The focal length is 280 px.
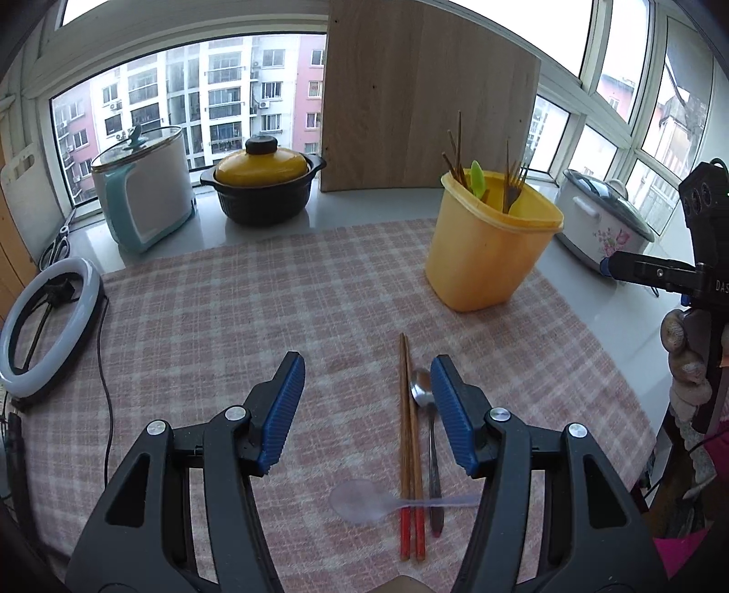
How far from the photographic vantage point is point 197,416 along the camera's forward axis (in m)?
0.197

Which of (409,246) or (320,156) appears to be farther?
(320,156)

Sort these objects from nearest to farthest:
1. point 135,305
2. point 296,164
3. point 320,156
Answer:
point 135,305 < point 296,164 < point 320,156

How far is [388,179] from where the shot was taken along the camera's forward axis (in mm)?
539

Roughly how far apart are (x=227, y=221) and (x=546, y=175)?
3.632ft

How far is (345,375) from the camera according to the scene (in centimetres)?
25.4

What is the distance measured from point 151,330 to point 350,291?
24.3 centimetres

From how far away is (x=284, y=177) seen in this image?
36.4 centimetres

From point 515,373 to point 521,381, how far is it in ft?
0.039

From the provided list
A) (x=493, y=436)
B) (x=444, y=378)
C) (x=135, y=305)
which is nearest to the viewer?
(x=493, y=436)

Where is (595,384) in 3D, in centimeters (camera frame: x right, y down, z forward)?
(30.7, 12.8, 26.4)

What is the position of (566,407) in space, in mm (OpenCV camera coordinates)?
(232, 138, 242)

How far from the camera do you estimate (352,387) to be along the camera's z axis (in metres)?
0.246

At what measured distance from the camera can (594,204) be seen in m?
0.391

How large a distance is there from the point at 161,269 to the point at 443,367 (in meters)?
0.375

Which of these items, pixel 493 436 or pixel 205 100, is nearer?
pixel 493 436

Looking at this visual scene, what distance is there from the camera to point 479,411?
0.254 ft

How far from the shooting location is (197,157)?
1.553 feet

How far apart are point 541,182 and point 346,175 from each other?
800 mm

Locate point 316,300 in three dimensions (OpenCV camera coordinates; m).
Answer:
(-0.055, 0.014, 0.313)

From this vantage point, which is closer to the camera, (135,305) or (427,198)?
(135,305)

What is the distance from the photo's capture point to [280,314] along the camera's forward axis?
29.3cm

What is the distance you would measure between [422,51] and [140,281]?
1.980 feet
